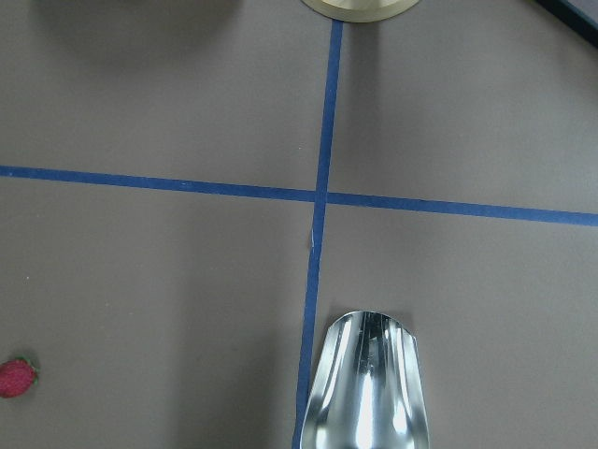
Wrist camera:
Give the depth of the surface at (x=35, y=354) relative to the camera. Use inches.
Around 15.3 inches.

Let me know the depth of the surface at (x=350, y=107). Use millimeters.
Around 382 millimeters.

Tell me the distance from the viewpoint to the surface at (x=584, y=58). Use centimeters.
Looks like 37.1 centimeters.

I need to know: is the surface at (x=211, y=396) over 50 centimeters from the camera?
Nope.

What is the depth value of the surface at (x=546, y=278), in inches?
It's about 14.3 inches away.

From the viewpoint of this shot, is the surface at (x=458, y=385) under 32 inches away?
Yep.

